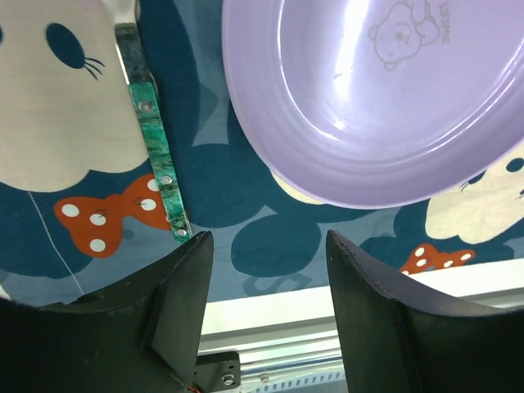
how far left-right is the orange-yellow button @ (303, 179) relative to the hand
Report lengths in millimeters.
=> Not in view.
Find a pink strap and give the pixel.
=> Not in view.
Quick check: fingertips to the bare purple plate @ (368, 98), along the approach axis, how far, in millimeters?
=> 82
